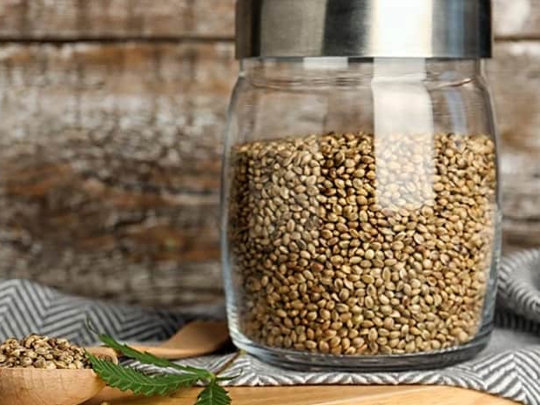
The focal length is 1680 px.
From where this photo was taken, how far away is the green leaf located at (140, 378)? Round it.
The green leaf located at (140, 378) is at a depth of 22in.
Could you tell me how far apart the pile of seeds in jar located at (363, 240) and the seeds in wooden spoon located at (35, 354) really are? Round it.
The actual distance between the pile of seeds in jar located at (363, 240) and the seeds in wooden spoon located at (35, 354) is close to 5in.
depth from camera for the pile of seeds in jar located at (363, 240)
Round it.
From the lens, the pile of seeds in jar located at (363, 240) is about 23in away.
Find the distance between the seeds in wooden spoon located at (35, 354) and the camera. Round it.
Seen from the camera, the seeds in wooden spoon located at (35, 354) lies at a depth of 22in.
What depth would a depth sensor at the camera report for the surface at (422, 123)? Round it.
The depth of the surface at (422, 123) is 23in.
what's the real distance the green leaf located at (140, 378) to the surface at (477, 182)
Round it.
distance from the green leaf located at (140, 378) to the surface at (477, 182) is roughly 6in
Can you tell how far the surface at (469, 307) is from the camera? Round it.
In camera coordinates, the surface at (469, 307) has a depth of 24in.
